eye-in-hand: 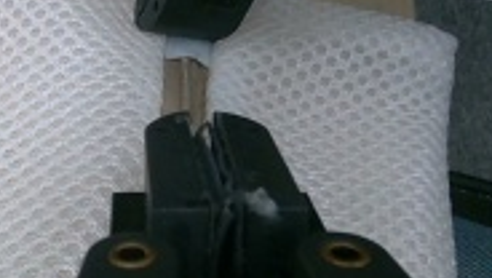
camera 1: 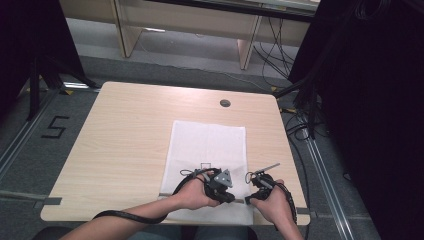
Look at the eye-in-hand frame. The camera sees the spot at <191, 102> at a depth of 149 mm.
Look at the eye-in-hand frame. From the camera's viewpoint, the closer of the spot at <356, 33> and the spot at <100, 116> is the spot at <100, 116>.
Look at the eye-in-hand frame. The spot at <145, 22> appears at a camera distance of 150 mm.
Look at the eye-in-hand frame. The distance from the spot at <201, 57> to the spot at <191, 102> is 14 mm.
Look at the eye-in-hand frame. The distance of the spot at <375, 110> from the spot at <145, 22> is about 64 mm.
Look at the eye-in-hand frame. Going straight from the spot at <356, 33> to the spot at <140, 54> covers 59 mm.
